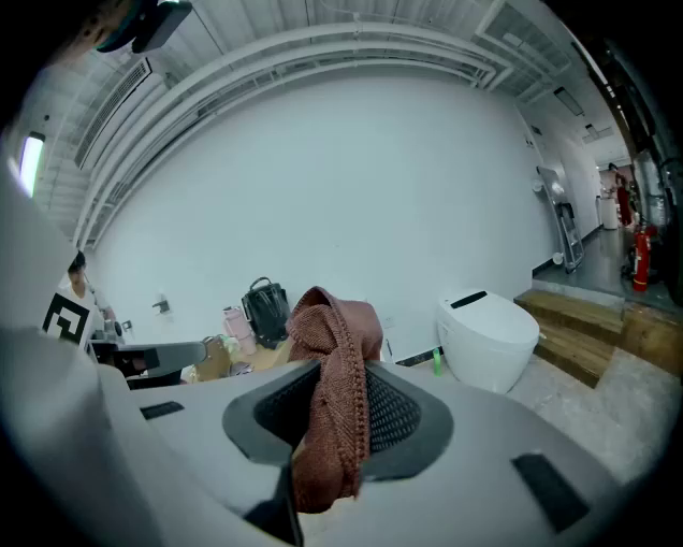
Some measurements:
- Distance from camera: which is greater, the surface at 301,202 or the white rounded toilet at 487,341?
- Probably the surface at 301,202.
- Depth of the surface at 362,128 from the viewer? Give it in mm.
- I'd say 958 mm.
- How far back from the lens is the surface at 460,261? Give it in mm.
- The surface at 460,261 sits about 1049 mm away.
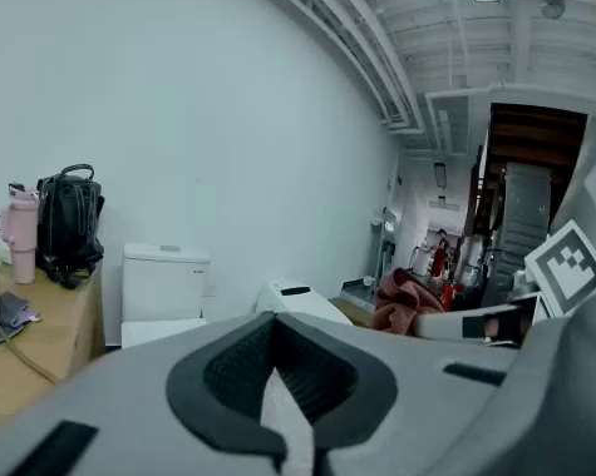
- Distance from camera: which is greater, the square tank at 164,279 or the surface at 431,217?
- Probably the surface at 431,217.
- Depth of the surface at 412,169 from the viewer? Give it in mm.
- I'd say 3685 mm.
- How far back from the lens is the surface at 417,262? Give it in mm.
- The surface at 417,262 sits about 5507 mm away.
